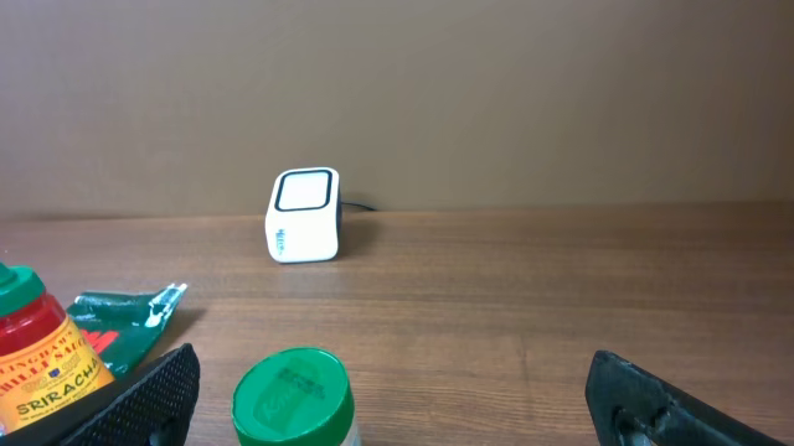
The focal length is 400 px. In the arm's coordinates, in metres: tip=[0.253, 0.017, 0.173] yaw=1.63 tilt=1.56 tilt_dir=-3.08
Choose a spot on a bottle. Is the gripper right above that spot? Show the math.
Bottle: pixel (53, 371)
Spot straight below the gripper: below the picture
Gap right in the picture: about -0.200 m
Gap up in the picture: about 0.096 m
Picture right, in the arm's axes = (cos(yaw), sin(yaw)) = (cos(1.63), sin(1.63)) = (-0.059, 0.998)
Picture up, in the arm's axes = (-sin(yaw), cos(yaw)) = (-0.998, -0.059)
Move = gap right * picture right + gap up * picture up = -0.200 * (-0.059, 0.998) + 0.096 * (-0.998, -0.059) = (-0.084, -0.205) m
New position = tip + move = (0.253, 0.017) + (-0.084, -0.205) = (0.169, -0.188) m
Distance to move = sqrt((-0.084)^2 + (-0.205)^2) = 0.222 m
Lined up (within 0.02 m)? 0.222 >= 0.02, so no
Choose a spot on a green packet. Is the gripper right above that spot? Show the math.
Green packet: pixel (119, 320)
Spot straight below the gripper: below the picture
Gap right in the picture: about -0.287 m
Gap up in the picture: about 0.245 m
Picture right, in the arm's axes = (cos(yaw), sin(yaw)) = (cos(1.63), sin(1.63)) = (-0.059, 0.998)
Picture up, in the arm's axes = (-sin(yaw), cos(yaw)) = (-0.998, -0.059)
Move = gap right * picture right + gap up * picture up = -0.287 * (-0.059, 0.998) + 0.245 * (-0.998, -0.059) = (-0.228, -0.301) m
New position = tip + move = (0.253, 0.017) + (-0.228, -0.301) = (0.025, -0.284) m
Distance to move = sqrt((-0.228)^2 + (-0.301)^2) = 0.378 m
Lined up (within 0.02 m)? 0.378 >= 0.02, so no
